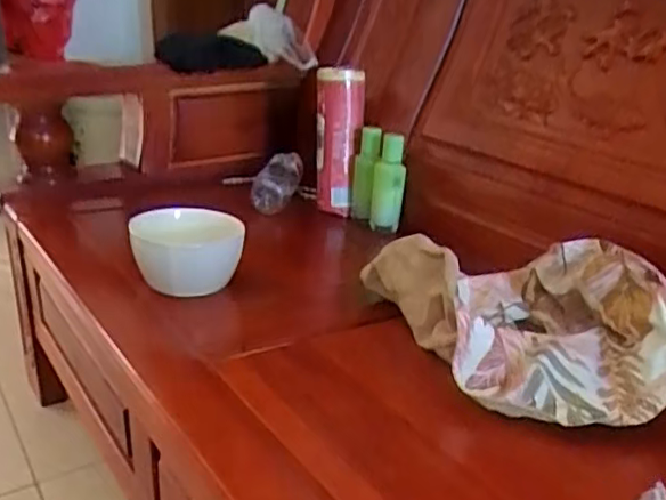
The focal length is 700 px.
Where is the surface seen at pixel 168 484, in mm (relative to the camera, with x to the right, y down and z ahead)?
(-162, 231, 691)

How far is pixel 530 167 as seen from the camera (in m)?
0.915

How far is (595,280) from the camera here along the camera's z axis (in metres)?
0.756

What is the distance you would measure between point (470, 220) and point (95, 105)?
1342 mm

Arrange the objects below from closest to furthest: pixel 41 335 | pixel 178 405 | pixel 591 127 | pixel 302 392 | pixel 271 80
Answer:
pixel 178 405
pixel 302 392
pixel 591 127
pixel 41 335
pixel 271 80

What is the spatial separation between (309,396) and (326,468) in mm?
123

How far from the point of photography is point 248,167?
1333mm

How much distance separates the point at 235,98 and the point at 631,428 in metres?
0.939

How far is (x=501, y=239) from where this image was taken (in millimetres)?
961

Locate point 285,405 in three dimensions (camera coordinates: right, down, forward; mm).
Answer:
(-44, 145, 655)

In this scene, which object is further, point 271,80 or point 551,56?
point 271,80

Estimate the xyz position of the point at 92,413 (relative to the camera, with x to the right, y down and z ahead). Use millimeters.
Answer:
(-320, 218, 937)

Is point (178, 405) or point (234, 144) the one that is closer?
point (178, 405)

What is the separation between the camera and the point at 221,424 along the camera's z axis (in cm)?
60.6

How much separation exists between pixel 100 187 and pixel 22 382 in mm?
482

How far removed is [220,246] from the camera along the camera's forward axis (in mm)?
786

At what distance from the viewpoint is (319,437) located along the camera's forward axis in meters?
0.618

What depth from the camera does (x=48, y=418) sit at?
1.273 metres

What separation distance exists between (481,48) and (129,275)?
606 mm

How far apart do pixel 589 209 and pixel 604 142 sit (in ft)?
0.298

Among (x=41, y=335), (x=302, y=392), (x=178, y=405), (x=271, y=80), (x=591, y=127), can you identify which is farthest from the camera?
(x=271, y=80)

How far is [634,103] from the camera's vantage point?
0.853m

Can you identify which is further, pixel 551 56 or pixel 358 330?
pixel 551 56
